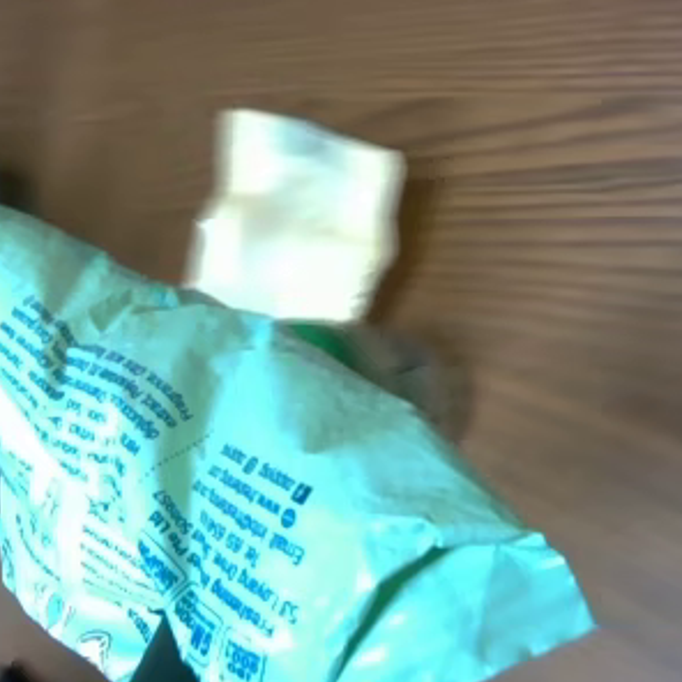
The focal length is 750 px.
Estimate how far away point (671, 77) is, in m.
0.278
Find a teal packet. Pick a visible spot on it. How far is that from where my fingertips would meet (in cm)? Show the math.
Where the fingertips would meet: pixel (298, 610), depth ≈ 9.5 cm
Teal packet: pixel (243, 501), depth ≈ 7.8 cm
Ahead = object depth - fingertip depth = 7.8 - 9.5 = -1.7 cm
Right of the fingertips ≈ -0.6 cm
Down from the fingertips ≈ -1.8 cm
Straight-line distance = sqrt(ahead^2 + right^2 + down^2) = sqrt((-1.7)^2 + (-0.6)^2 + (-1.8)^2) = 2.5 cm
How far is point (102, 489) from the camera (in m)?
0.093
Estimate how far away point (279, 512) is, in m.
0.075
